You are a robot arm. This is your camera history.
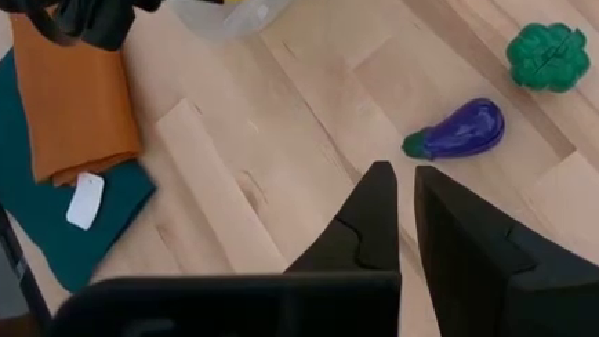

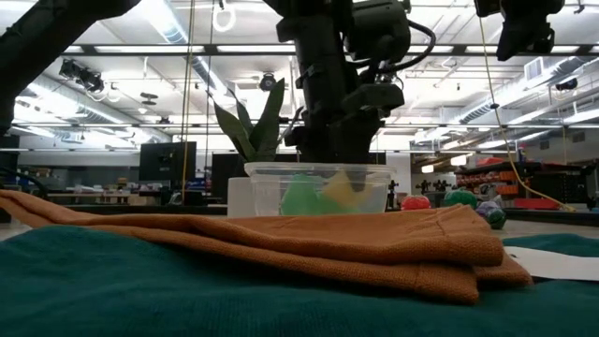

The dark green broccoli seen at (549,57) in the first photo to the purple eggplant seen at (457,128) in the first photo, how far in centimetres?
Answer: 7.5 cm
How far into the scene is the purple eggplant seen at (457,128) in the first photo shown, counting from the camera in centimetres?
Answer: 30.9 cm
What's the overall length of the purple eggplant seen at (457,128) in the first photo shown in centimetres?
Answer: 6.5 cm
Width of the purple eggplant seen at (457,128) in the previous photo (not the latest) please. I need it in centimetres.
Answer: 2.8 cm
